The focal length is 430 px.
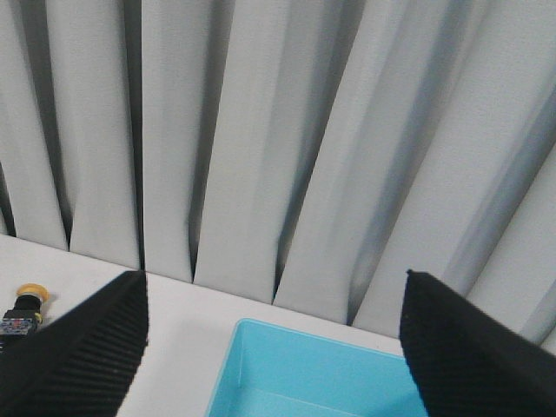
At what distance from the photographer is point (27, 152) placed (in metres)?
0.572

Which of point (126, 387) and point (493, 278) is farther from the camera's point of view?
point (493, 278)

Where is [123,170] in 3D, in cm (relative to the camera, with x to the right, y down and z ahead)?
(-20.0, -3.7, 56.8)

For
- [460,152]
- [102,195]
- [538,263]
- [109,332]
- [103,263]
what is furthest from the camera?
[103,263]

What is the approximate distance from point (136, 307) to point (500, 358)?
7.9cm

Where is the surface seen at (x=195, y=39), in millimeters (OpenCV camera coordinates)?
(-86, -171, 463)

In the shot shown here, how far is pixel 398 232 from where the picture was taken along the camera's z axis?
53.2cm

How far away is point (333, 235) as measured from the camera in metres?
0.549

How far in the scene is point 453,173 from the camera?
469 mm

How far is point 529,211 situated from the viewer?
482 mm

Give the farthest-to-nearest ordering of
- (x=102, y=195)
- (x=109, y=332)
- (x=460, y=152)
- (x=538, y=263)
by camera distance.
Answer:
(x=102, y=195), (x=538, y=263), (x=460, y=152), (x=109, y=332)

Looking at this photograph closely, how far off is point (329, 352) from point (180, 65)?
1.158 ft

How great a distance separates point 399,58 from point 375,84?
0.035 metres

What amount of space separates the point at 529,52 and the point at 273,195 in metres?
0.303

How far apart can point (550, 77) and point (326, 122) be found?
22.5cm

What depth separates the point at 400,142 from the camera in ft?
1.612

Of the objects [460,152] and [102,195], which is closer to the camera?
[460,152]

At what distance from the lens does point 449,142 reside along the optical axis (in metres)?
0.457

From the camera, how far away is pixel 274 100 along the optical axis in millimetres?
458

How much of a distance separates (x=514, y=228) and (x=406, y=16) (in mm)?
273

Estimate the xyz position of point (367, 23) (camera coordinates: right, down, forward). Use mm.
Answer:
(87, -165, 407)

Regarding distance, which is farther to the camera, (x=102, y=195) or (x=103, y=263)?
(x=103, y=263)

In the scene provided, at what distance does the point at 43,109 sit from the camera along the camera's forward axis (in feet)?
1.830
